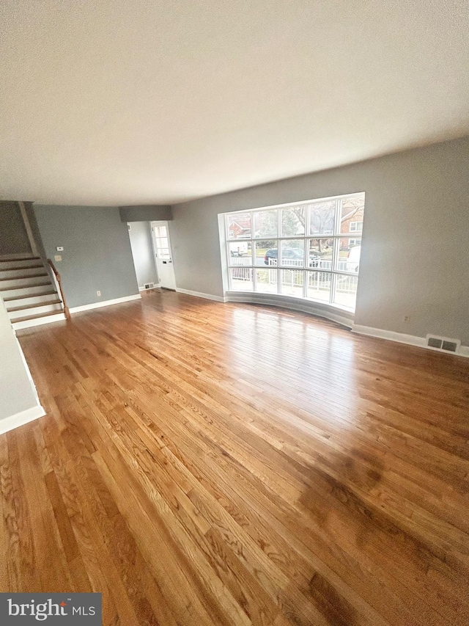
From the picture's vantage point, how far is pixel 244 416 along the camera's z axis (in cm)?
209

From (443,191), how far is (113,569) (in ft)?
14.0

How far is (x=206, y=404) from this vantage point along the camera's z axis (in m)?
2.26

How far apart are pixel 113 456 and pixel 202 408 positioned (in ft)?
2.59

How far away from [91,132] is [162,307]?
419 centimetres

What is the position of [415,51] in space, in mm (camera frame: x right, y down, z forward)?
(920, -1323, 1170)

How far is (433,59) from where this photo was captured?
122 cm

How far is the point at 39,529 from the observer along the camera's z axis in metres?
1.32

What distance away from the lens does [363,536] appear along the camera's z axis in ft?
4.01

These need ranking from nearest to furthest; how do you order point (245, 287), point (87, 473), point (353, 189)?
point (87, 473), point (353, 189), point (245, 287)

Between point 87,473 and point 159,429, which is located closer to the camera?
point 87,473

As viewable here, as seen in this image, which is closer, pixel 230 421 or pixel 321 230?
pixel 230 421

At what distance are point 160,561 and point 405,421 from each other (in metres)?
2.01

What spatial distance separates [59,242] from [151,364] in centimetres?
431

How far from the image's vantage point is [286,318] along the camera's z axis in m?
4.50

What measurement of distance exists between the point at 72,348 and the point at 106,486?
2.84 meters

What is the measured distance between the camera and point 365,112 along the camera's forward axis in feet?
5.81

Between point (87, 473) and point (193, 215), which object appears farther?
point (193, 215)

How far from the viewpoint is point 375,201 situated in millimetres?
3162

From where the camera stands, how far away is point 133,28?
3.10 feet

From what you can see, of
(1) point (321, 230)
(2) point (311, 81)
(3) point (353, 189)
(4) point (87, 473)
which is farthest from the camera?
(1) point (321, 230)

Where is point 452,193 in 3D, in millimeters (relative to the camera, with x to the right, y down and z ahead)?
(2452, -1343, 2594)

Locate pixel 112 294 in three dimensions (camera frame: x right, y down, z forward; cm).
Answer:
(-332, -50, 628)
